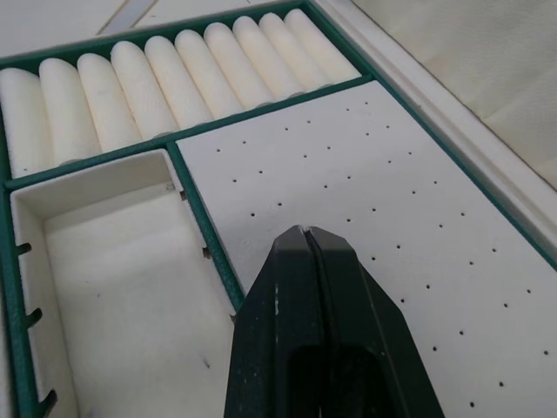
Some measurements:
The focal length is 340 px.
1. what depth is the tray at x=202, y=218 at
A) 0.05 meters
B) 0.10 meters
B) 0.10 meters
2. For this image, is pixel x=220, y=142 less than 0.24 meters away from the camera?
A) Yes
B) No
A) Yes
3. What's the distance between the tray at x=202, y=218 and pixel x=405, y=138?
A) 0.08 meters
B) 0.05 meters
A) 0.08 meters
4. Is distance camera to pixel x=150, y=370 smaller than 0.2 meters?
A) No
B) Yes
B) Yes
